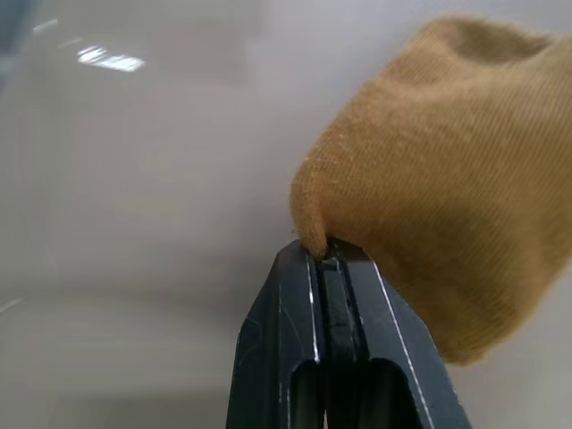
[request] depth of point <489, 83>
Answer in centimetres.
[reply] About 10.1 cm.
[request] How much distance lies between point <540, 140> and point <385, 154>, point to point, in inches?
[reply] About 1.6 in.
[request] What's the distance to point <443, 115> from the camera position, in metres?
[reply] About 0.095 m.
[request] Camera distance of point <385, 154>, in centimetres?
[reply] About 9.0 cm.
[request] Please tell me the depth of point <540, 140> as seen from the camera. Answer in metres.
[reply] About 0.090 m.
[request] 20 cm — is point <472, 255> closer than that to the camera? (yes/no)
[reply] Yes.
